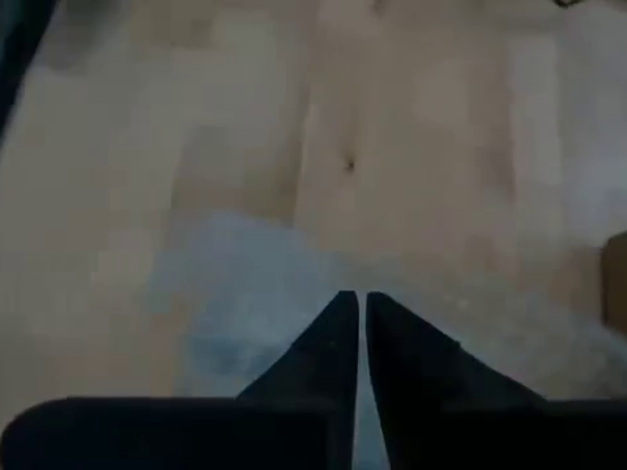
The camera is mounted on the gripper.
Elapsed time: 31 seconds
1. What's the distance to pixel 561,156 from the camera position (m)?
0.360 metres
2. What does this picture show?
A dim view past dark gripper fingers of a pale, see-through sheet lying on a wooden surface.
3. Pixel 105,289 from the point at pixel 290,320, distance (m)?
0.120 metres
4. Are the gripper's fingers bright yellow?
No, they're black.
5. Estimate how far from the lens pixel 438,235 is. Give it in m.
0.319 metres
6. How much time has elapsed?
31 seconds
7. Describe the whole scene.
The photo is dark and a little blurry, looking at a light wooden surface with a visible knot. A pale, translucent sheet lies across the lower part, with black gripper fingers in front of it. Part of a brown object shows at the right edge, and something dark is at the upper left.
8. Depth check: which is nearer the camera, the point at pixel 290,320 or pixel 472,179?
the point at pixel 290,320
